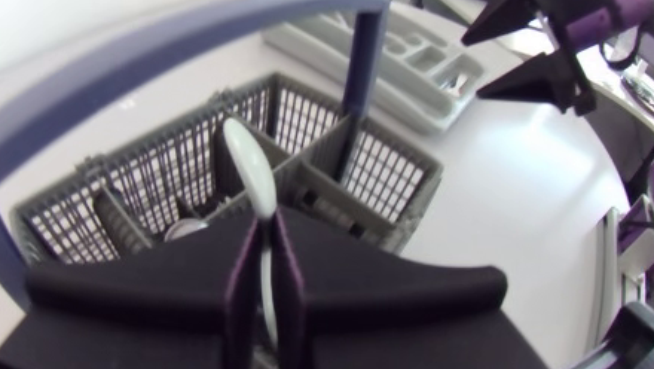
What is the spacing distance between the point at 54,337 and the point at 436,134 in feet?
1.354

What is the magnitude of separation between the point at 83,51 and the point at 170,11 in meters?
0.223

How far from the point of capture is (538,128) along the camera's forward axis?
51.7 cm

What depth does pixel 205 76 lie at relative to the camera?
43.0 cm

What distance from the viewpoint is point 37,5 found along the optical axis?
0.348 metres

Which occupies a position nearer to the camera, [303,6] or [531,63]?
[303,6]

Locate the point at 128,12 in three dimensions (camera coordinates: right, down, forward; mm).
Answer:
(-389, -335, 520)

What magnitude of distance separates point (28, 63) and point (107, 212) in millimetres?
474

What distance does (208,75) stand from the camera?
433 millimetres

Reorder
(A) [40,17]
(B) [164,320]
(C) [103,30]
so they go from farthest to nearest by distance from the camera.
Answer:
(C) [103,30] > (A) [40,17] > (B) [164,320]

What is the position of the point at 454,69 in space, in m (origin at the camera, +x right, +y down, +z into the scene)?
(0.237, -0.196, 0.556)

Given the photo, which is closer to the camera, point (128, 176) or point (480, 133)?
point (128, 176)

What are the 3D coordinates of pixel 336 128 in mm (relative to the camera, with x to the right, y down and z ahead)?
(7, -37, 224)

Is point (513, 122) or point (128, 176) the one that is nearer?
point (128, 176)

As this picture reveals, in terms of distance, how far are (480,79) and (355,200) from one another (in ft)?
1.417

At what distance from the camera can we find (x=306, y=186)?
219mm

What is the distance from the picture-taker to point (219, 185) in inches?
9.93

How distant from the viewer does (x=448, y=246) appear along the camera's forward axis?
31.9cm

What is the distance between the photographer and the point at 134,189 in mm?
198

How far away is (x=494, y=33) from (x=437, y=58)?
284mm

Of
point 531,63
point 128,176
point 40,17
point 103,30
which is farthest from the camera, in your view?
point 103,30

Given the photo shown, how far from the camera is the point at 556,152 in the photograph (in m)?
0.479

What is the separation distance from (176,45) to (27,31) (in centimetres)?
58.5
